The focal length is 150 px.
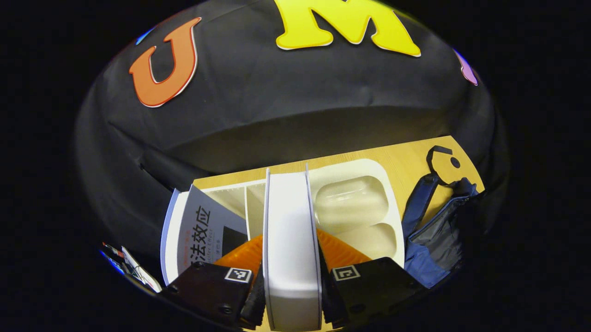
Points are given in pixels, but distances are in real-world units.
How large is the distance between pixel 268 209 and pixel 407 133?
0.493 metres

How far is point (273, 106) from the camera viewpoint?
0.299 m

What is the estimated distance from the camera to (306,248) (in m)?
0.096

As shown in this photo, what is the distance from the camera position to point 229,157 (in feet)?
1.382

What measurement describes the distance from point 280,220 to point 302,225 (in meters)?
0.019

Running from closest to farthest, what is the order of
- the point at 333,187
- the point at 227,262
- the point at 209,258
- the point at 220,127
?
the point at 227,262 → the point at 209,258 → the point at 333,187 → the point at 220,127

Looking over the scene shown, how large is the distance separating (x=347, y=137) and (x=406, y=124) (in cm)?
20.5

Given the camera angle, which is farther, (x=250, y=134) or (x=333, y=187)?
(x=250, y=134)

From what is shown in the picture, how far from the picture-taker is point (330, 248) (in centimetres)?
9.6

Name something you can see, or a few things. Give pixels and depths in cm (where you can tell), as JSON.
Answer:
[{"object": "blue schoolbag", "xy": [434, 230]}, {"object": "white bookshelf", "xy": [364, 184], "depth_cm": 17.3}, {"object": "grey-covered book", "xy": [203, 230], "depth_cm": 11.9}, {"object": "white book", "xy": [288, 212], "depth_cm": 12.3}]

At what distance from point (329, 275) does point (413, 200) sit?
0.358m

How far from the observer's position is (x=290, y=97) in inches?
11.18

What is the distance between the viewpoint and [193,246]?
0.308 ft

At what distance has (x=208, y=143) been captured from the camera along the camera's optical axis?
1.192 ft

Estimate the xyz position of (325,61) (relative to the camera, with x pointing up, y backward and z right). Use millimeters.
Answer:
(248, -217, 63)

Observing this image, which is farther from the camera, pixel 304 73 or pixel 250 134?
pixel 250 134

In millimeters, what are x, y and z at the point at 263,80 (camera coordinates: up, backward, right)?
(210, -251, -64)

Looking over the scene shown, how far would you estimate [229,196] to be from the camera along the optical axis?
20.4 centimetres
